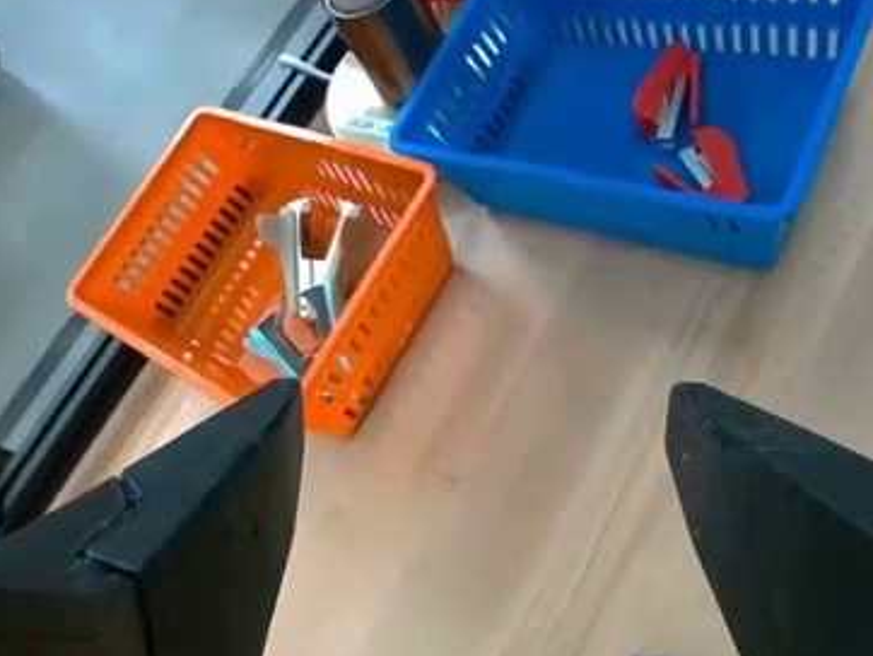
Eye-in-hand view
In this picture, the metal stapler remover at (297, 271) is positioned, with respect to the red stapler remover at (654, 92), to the left.
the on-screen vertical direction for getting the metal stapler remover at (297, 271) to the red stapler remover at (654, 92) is up
